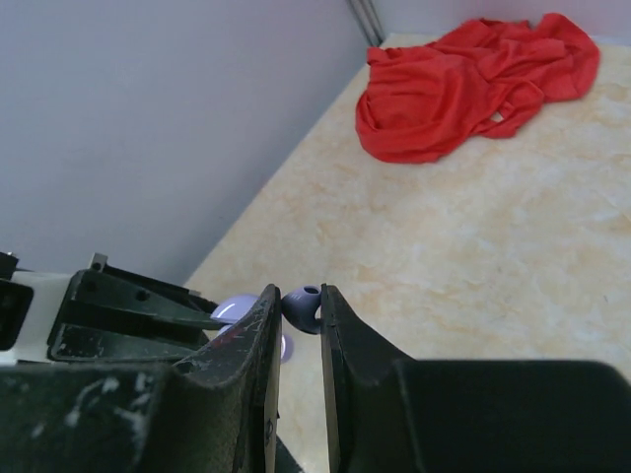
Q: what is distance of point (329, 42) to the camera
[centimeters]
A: 80 centimeters from the camera.
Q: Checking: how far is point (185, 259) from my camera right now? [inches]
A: I'd estimate 32 inches.
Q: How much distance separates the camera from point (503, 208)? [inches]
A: I'd estimate 20 inches.
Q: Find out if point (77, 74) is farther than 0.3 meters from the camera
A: yes
